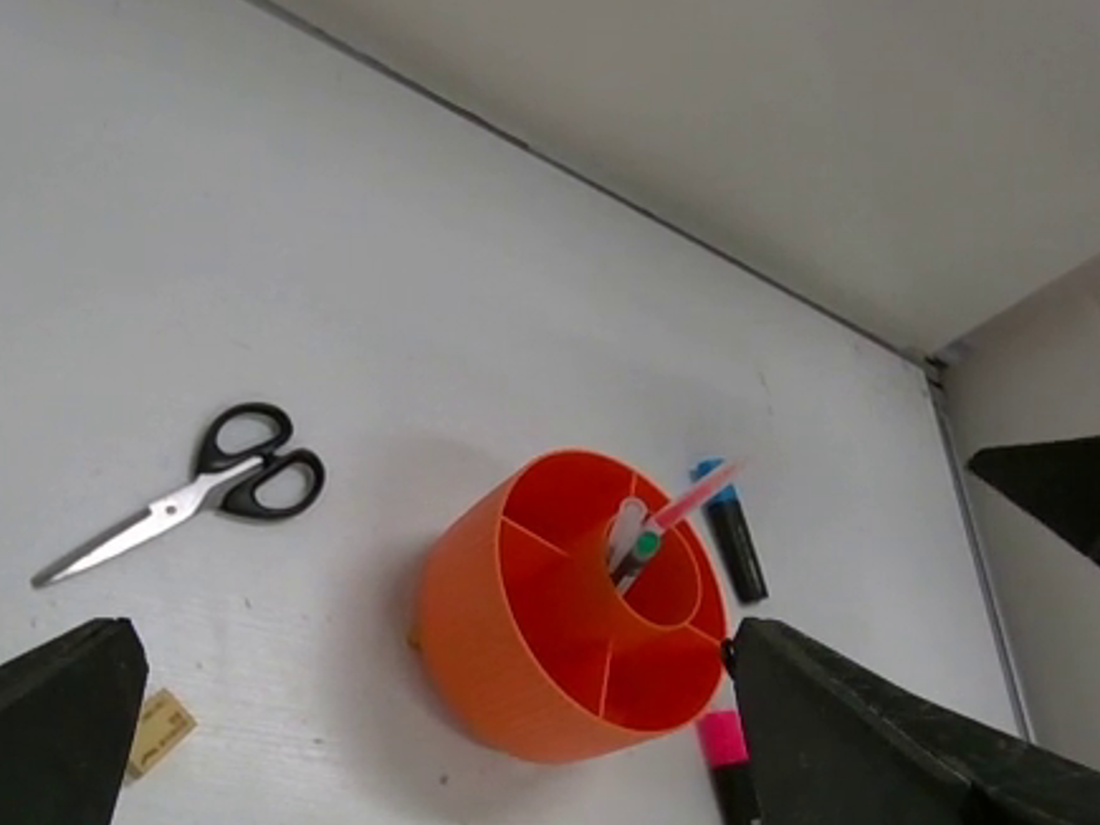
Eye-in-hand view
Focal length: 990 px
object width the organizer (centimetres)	14.4
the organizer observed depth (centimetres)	48.1
